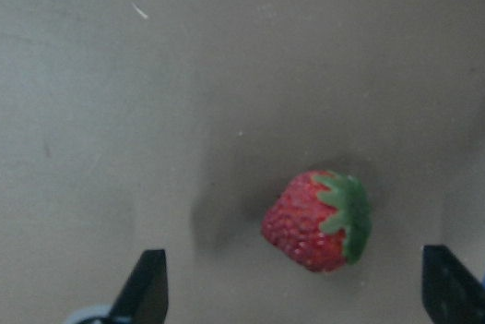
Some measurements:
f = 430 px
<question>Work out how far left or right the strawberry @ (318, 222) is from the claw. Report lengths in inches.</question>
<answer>0.2 in to the right to line up with the strawberry @ (318, 222).</answer>
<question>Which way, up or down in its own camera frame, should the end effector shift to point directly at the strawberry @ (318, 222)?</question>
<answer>Up, in the camera frame.</answer>
